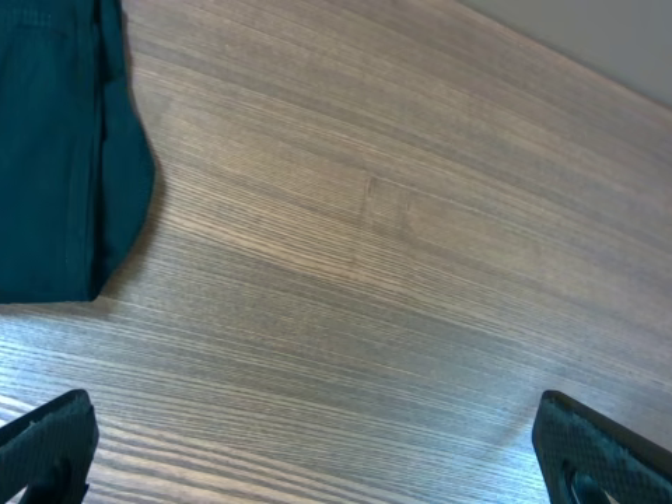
[request] What's the along-axis gap between the gripper tips and the black garment seen at (11, 160)? (Unit: mm) Leave out the unit.
[reply] 164
[request] Horizontal and vertical move so the jaws point at the black garment seen at (11, 160)? (Unit: mm) Leave out the unit. Count right and down as positive.
[reply] (-162, -11)
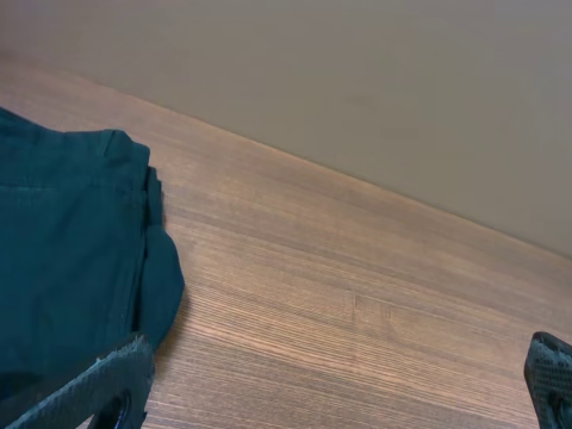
[request] What's the along-axis gap between the gripper tips and the black garment seen at (73, 278)? (Unit: mm) Leave out the unit.
[reply] 123
